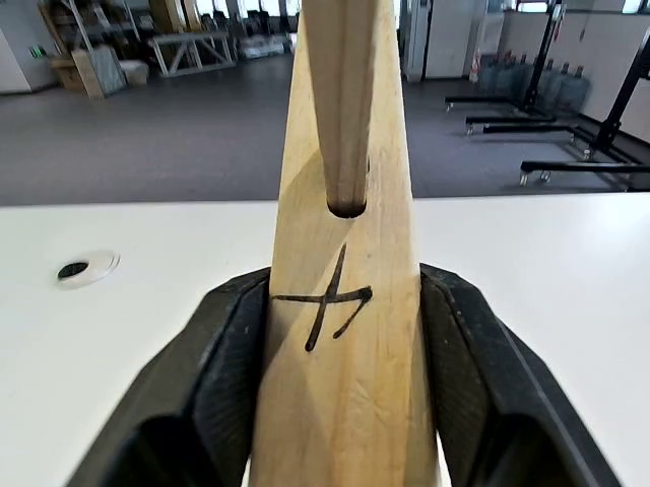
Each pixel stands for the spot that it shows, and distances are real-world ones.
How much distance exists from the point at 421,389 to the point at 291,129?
8.8 centimetres

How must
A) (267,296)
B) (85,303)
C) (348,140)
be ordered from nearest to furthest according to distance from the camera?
1. (348,140)
2. (267,296)
3. (85,303)

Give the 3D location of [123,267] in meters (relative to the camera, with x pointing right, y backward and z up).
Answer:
(-0.236, -0.337, -0.011)

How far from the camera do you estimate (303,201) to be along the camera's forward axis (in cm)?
9.2

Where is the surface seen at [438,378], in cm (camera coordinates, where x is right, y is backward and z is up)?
(2.3, -7.2, -2.8)

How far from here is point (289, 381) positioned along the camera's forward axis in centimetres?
7.4

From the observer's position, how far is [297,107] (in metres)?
0.109

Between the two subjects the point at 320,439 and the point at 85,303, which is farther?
the point at 85,303

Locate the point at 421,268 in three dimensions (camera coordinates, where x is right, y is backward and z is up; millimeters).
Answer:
(25, -91, -3)

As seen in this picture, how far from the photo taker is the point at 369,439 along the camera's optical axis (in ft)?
0.227

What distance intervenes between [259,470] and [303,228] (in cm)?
6.0

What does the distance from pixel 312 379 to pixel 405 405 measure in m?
0.022

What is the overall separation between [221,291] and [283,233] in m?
0.023

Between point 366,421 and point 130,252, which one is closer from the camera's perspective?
point 366,421

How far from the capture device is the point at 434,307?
0.077m

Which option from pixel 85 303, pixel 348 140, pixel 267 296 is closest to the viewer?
pixel 348 140

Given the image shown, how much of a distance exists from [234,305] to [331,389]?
3.0cm

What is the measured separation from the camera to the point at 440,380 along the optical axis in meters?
0.070

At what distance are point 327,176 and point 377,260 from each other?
0.026 metres

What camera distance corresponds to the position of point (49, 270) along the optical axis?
0.335 metres

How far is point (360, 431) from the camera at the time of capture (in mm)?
70

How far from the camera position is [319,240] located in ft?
0.283

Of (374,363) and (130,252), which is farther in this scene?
(130,252)
